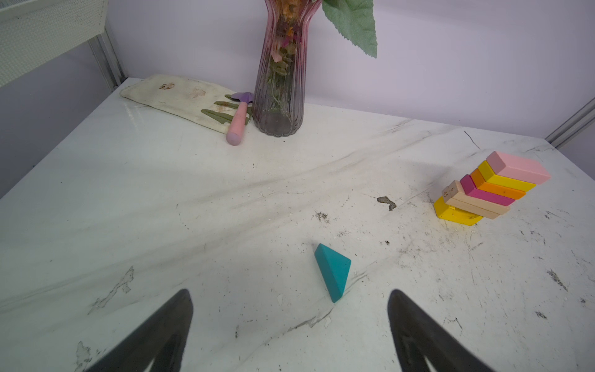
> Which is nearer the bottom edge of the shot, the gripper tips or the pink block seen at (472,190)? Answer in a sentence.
The gripper tips are closer to the bottom edge than the pink block seen at (472,190).
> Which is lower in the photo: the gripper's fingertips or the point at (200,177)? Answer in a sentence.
In the photo, the gripper's fingertips appear lower than the point at (200,177).
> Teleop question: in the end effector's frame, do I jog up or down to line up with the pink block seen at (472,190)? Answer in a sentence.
In the gripper frame, pointing straight at the pink block seen at (472,190) requires the gripper to move down.
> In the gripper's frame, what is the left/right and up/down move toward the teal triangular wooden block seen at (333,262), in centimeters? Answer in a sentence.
Aligning the claw with the teal triangular wooden block seen at (333,262) in gripper coordinates takes 4.9 centimeters to the right and 9.5 centimeters down.
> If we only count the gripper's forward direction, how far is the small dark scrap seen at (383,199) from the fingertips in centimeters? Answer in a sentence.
The forward offset of the small dark scrap seen at (383,199) from the gripper's fingertips along the tool axis is 24.1 centimeters.
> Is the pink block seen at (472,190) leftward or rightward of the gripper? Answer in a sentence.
Horizontally, the pink block seen at (472,190) is offset from the gripper to the right.
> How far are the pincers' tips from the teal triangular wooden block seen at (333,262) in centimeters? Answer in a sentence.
The separation between the fingertips and the teal triangular wooden block seen at (333,262) measures 15.6 centimeters.
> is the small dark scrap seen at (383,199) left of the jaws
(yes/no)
No.
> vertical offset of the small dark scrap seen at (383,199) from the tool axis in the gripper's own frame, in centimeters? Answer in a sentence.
The up/down offset of the small dark scrap seen at (383,199) from the tool axis, in gripper coordinates, is 9.3 centimeters down.
